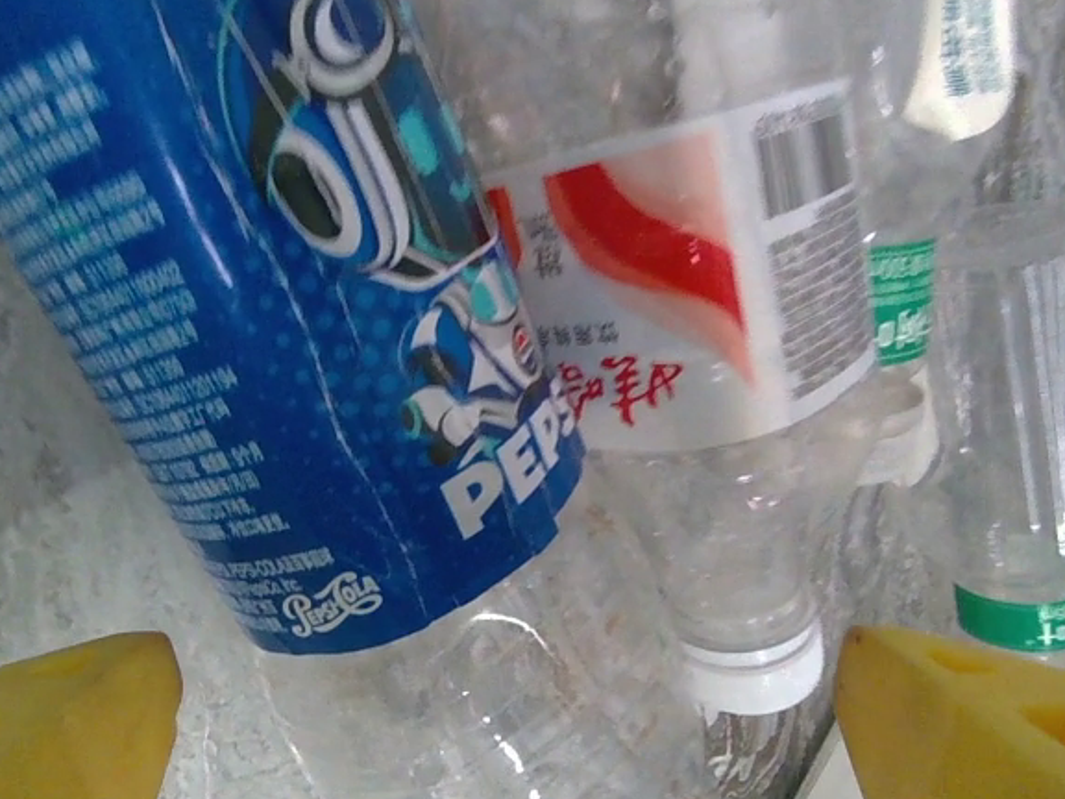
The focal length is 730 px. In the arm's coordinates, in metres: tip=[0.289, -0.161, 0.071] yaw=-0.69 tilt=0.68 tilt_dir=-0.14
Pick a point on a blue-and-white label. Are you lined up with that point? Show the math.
Blue-and-white label: at (209, 145)
Spot straight below the gripper: (440, 625)
Offset right in the picture ~ -0.032 m
Offset up in the picture ~ 0.061 m
Picture right, in the arm's axes = (cos(yaw), sin(yaw)) = (cos(-0.69), sin(-0.69)) = (0.771, -0.637)
Picture up, in the arm's axes = (-sin(yaw), cos(yaw)) = (0.637, 0.771)
Move = offset right * picture right + offset up * picture up = -0.032 * (0.771, -0.637) + 0.061 * (0.637, 0.771) = (0.014, 0.067) m
Goal = tip + move = (0.289, -0.161) + (0.014, 0.067) = (0.303, -0.094) m
Distance to move = sqrt(0.014**2 + 0.067**2) = 0.068 m
Lined up (within 0.02 m)? 0.068 >= 0.02, so no
